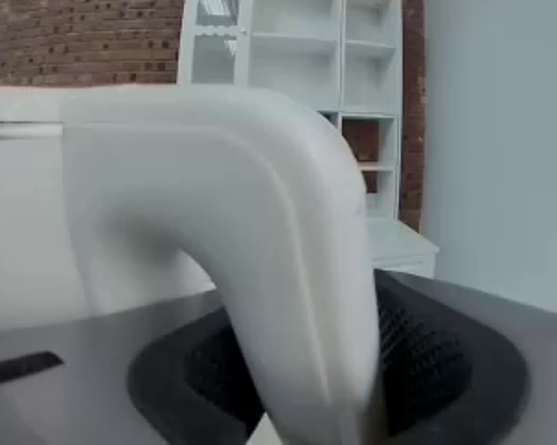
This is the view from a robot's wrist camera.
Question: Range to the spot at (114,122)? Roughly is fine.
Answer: 0.07 meters

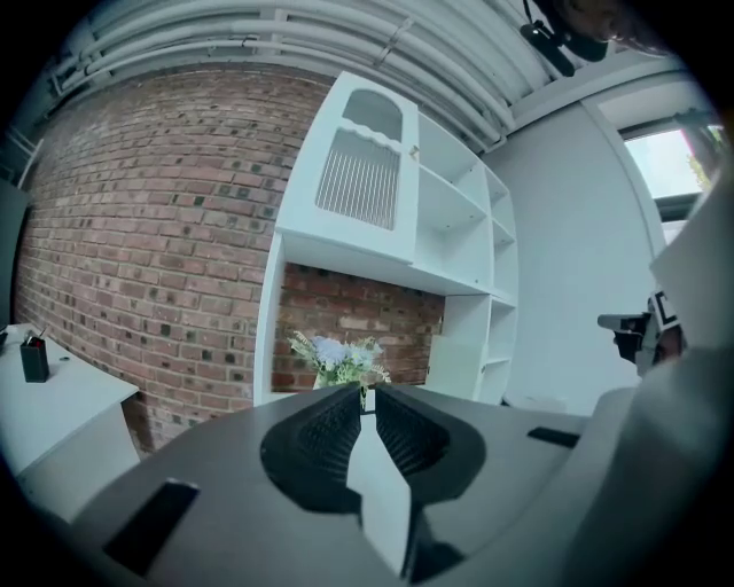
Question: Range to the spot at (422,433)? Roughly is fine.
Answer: 0.06 meters

